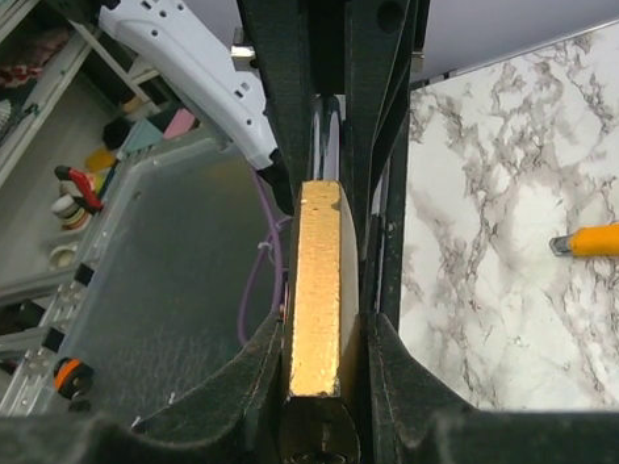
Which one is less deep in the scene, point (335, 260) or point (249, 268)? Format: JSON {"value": "point (335, 260)"}
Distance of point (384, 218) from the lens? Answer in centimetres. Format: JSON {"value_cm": 60.5}
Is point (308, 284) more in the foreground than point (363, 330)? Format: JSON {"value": true}
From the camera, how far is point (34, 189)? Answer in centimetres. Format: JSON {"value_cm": 259.2}
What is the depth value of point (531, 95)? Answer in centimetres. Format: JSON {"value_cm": 60.5}
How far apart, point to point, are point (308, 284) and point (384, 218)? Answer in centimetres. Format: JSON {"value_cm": 51.7}
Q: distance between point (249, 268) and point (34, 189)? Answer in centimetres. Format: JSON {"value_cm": 229.9}
